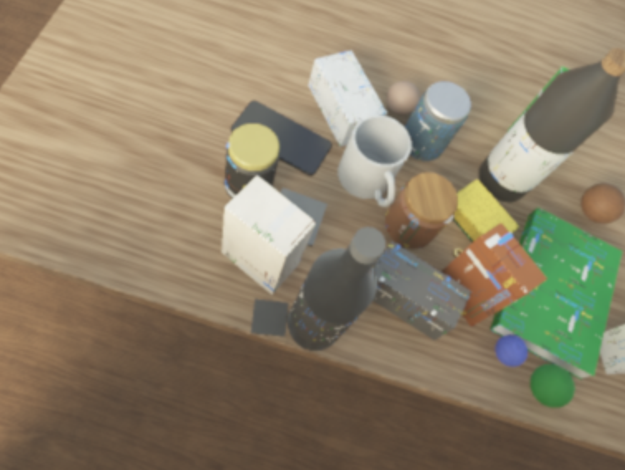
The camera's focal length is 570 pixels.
* **range to the spot at column 143, row 32:** 93.8 cm
* **range to the bottle located at column 336, row 292:** 59.2 cm
* **range to the book located at column 567, row 295:** 84.5 cm
* **range to the spot at column 572, row 283:** 85.4 cm
* **range to the spot at column 579, row 35:** 111.1 cm
* **range to the spot at column 508, row 335:** 80.6 cm
